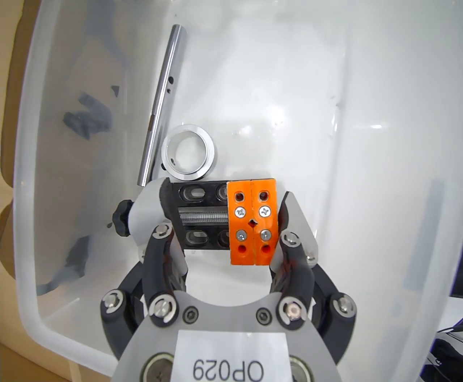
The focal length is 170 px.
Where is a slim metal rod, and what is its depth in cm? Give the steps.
Position in the image: (171, 68)
Edges: (142, 186), (181, 26)
Size in the image = √((181 - 142)² + (186 - 26)²) = 165 px
Physical size ≈ 15.8 cm
Distance from the camera = focal length · physical size / size in the image = 170 · 15.8 / 165 = 16.3 cm
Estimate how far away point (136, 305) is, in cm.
7.3
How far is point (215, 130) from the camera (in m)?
0.158
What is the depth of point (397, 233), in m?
0.140
